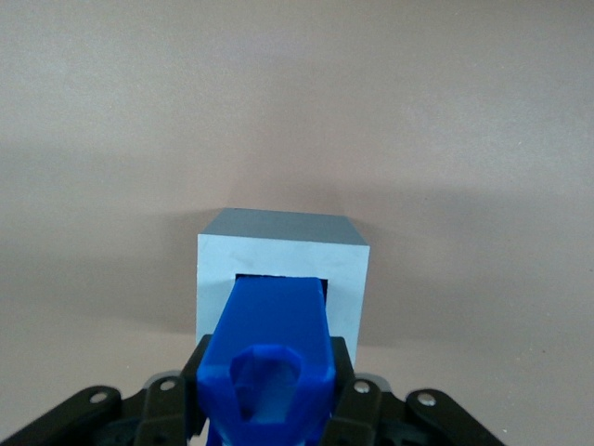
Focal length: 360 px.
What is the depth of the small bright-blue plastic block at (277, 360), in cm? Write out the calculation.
True size ≈ 4.5 cm
Opposite edges: (201, 360), (333, 360)
Apparent size = 333 - 201 = 132 px
Depth = focal length * true size / apparent size = 360 * 4.5 / 132 = 12.3 cm
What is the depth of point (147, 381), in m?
0.288
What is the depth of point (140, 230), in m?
0.261
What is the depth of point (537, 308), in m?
0.290
